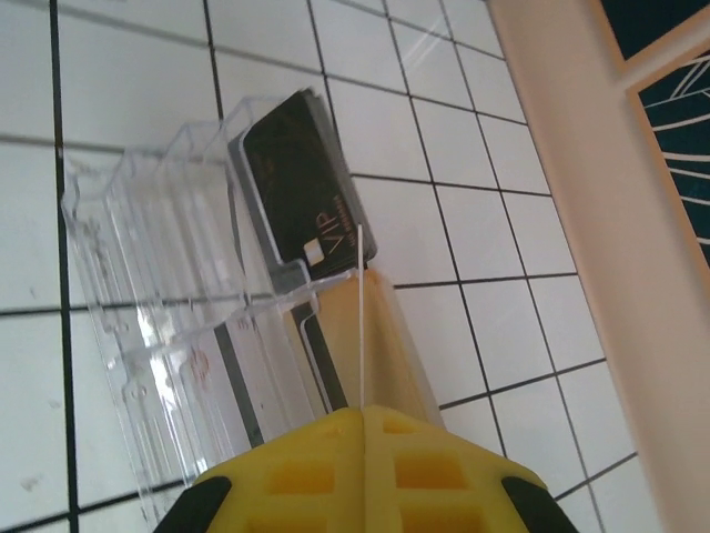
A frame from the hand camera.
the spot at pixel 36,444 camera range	20.6 cm
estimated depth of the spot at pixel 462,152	46.1 cm
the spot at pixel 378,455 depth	6.9 cm
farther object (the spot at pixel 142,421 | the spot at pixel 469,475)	The spot at pixel 142,421
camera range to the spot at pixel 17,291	22.0 cm
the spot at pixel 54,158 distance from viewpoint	24.9 cm
